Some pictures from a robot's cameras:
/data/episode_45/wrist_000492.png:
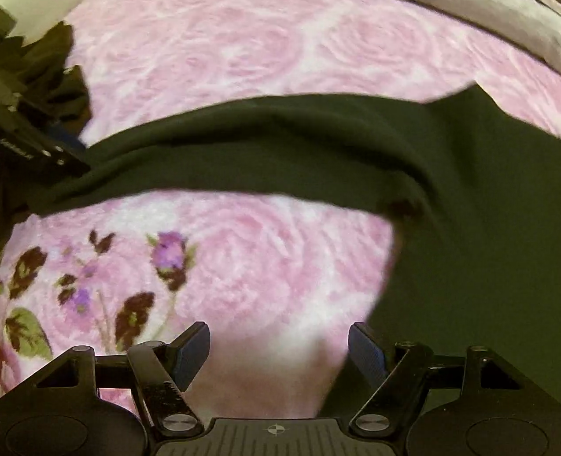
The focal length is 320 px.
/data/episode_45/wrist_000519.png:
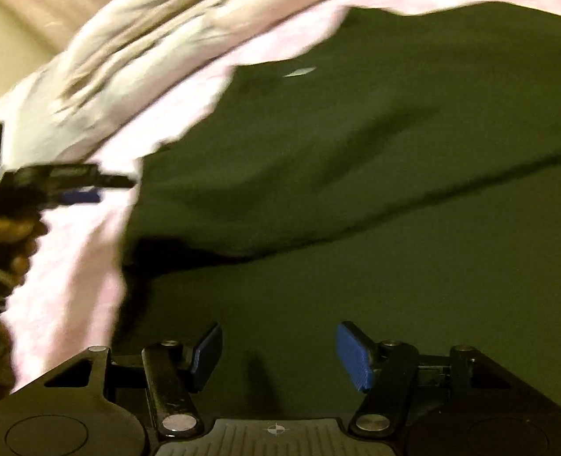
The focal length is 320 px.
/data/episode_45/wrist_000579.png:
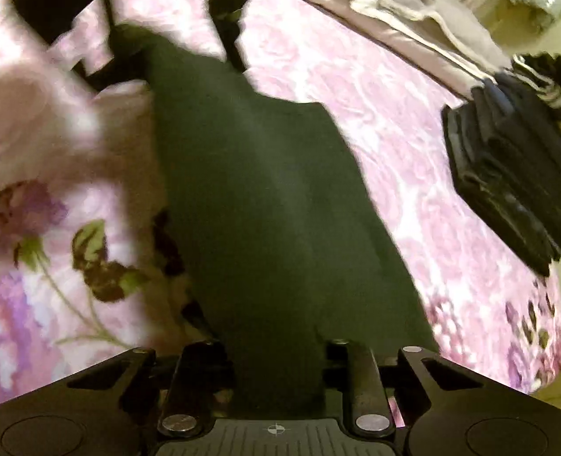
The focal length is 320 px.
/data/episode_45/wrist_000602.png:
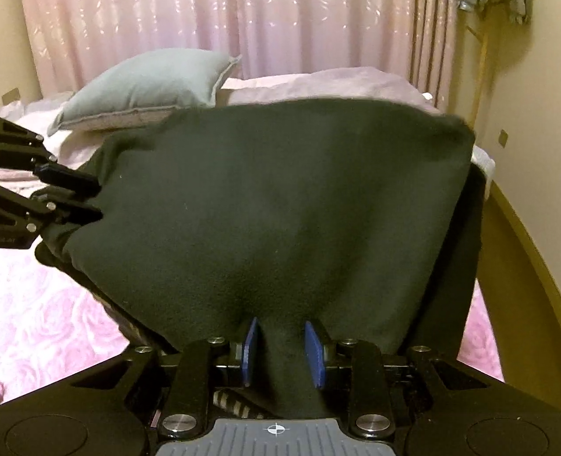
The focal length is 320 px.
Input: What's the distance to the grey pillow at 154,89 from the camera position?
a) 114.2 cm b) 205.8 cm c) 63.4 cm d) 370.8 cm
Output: c
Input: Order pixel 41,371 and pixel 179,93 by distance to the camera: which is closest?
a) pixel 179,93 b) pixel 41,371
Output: b
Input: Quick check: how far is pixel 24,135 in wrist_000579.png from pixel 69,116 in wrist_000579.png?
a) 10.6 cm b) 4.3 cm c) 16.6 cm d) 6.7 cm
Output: b
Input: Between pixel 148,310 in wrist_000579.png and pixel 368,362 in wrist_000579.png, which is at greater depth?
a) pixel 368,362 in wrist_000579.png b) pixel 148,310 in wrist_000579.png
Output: b
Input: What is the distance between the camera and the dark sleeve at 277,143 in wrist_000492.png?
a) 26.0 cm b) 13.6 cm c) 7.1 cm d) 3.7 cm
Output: a
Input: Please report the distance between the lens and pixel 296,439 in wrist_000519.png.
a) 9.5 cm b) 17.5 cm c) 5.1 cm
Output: c
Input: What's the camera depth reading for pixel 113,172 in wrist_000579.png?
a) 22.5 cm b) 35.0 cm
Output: a
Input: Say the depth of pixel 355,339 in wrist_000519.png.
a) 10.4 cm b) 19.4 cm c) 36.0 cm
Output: a
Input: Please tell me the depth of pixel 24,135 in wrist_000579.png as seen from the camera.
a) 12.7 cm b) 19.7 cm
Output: b
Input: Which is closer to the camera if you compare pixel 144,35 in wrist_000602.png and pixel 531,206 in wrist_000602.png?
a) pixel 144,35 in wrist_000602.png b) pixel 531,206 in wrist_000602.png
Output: b
